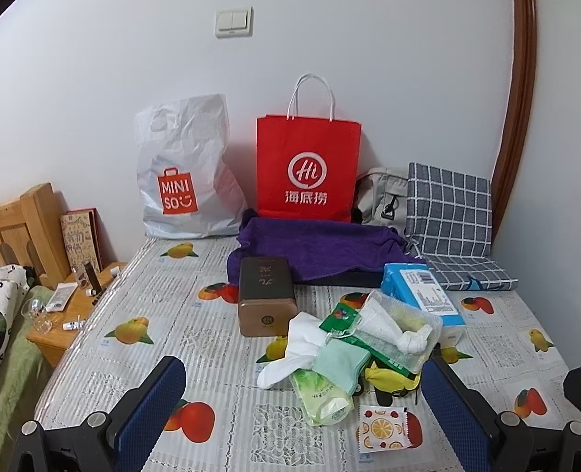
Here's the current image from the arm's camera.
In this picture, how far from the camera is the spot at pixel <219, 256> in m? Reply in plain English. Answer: Approximately 0.575 m.
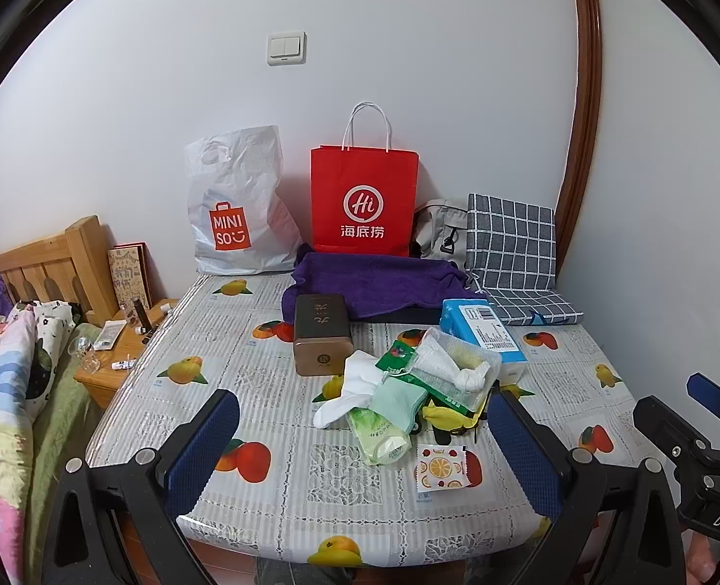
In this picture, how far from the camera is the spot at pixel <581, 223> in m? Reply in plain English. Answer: Approximately 0.681 m.
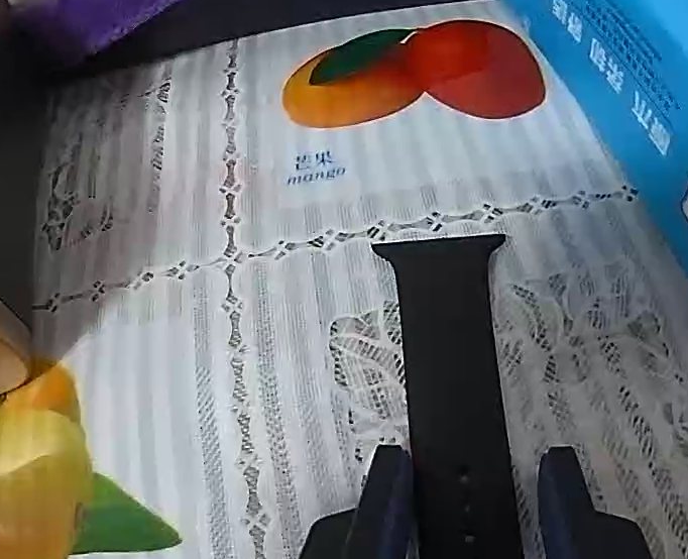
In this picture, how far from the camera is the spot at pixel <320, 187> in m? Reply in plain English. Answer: Approximately 0.172 m.
